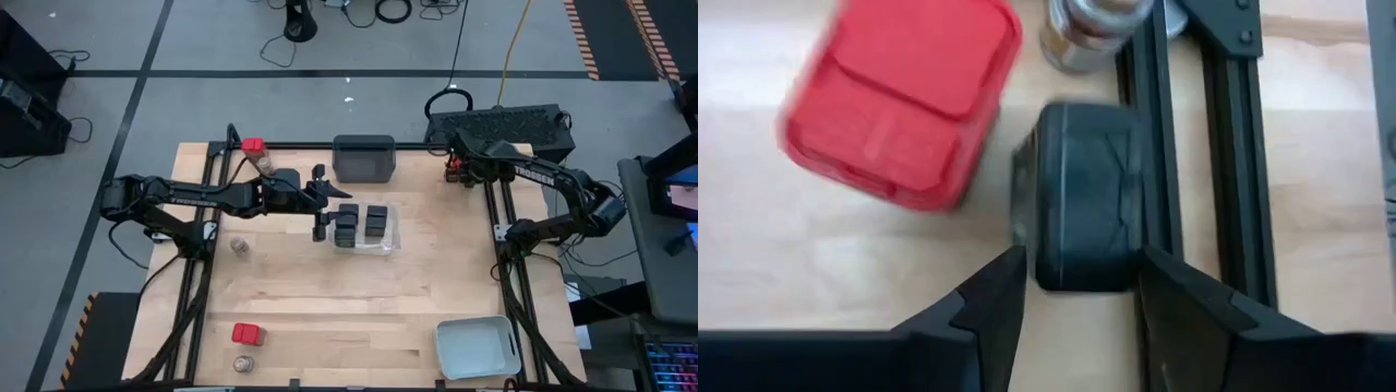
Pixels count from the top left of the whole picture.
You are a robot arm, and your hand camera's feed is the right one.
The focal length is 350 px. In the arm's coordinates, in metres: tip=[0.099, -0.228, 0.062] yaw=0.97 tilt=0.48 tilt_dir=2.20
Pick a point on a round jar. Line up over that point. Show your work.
Round jar: at (1096, 34)
Spot straight below the gripper: (1081, 256)
Error right in the image ≈ 0.015 m
Error up in the image ≈ 0.091 m
Image right, in the arm's axes = (cos(yaw), sin(yaw)) = (cos(0.97), sin(0.97)) = (0.565, 0.825)
Image up, in the arm's axes = (-sin(yaw), cos(yaw)) = (-0.825, 0.565)
Move = error right * image right + error up * image up = 0.015 * (0.565, 0.825) + 0.091 * (-0.825, 0.565) = (-0.067, 0.064) m
New position = tip + move = (0.099, -0.228) + (-0.067, 0.064) = (0.032, -0.164) m
Length of the move = sqrt((-0.067)^2 + 0.064^2) = 0.093 m
Lined up before the move (within 0.02 m)? 0.093 >= 0.02, so no
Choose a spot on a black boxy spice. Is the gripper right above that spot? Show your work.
Black boxy spice: at (1086, 196)
Spot straight below the gripper: (1081, 256)
Error right in the image ≈ -0.002 m
Error up in the image ≈ 0.018 m
Image right, in the arm's axes = (cos(yaw), sin(yaw)) = (cos(0.97), sin(0.97)) = (0.565, 0.825)
Image up, in the arm's axes = (-sin(yaw), cos(yaw)) = (-0.825, 0.565)
Move = error right * image right + error up * image up = -0.002 * (0.565, 0.825) + 0.018 * (-0.825, 0.565) = (-0.016, 0.009) m
New position = tip + move = (0.099, -0.228) + (-0.016, 0.009) = (0.083, -0.219) m
Length of the move = sqrt((-0.016)^2 + 0.009^2) = 0.018 m
Lined up (within 0.02 m)? 0.018 < 0.02, so yes
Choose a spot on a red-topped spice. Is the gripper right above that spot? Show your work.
Red-topped spice: at (900, 104)
Spot straight below the gripper: (1081, 256)
Error right in the image ≈ -0.053 m
Error up in the image ≈ 0.041 m
Image right, in the arm's axes = (cos(yaw), sin(yaw)) = (cos(0.97), sin(0.97)) = (0.565, 0.825)
Image up, in the arm's axes = (-sin(yaw), cos(yaw)) = (-0.825, 0.565)
Move = error right * image right + error up * image up = -0.053 * (0.565, 0.825) + 0.041 * (-0.825, 0.565) = (-0.064, -0.021) m
New position = tip + move = (0.099, -0.228) + (-0.064, -0.021) = (0.035, -0.249) m
Length of the move = sqrt((-0.064)^2 + (-0.021)^2) = 0.067 m
Lined up (within 0.02 m)? 0.067 >= 0.02, so no
